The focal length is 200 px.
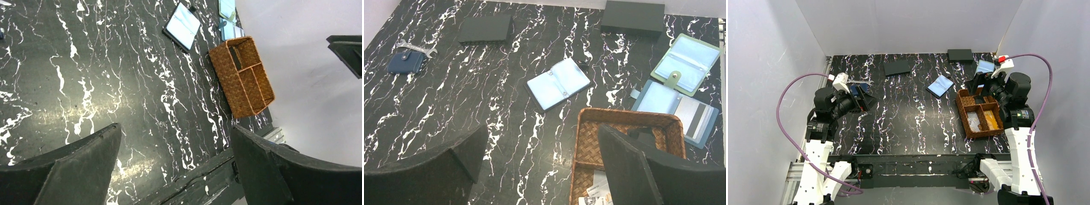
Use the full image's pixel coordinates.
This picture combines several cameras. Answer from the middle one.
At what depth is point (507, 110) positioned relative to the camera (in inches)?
20.48

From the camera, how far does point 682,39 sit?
51.5 cm

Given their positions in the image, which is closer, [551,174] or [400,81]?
[551,174]

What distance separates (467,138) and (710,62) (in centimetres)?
58.8

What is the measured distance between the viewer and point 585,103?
0.494 m

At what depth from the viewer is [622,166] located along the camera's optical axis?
10.4 centimetres

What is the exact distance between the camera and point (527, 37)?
613 mm

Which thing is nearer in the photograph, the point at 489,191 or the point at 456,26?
the point at 489,191

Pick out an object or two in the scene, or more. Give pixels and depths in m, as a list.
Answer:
- tray (625,116): 0.408 m
- closed navy pouch (406,62): 0.626 m
- wrench (414,48): 0.668 m
- grey striped card (692,119): 0.429 m

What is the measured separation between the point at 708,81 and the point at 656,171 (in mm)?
530

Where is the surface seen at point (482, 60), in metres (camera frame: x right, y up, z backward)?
(-0.190, 0.127, -0.604)

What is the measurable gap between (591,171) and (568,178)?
0.171 ft

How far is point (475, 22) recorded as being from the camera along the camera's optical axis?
0.646 meters

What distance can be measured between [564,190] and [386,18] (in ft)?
2.960

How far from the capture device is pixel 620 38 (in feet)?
1.828

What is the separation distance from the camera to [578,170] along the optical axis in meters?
0.428

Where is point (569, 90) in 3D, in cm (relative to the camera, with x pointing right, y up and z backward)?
(6.2, 3.2, -50.8)

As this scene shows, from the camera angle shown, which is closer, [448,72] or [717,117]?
[717,117]
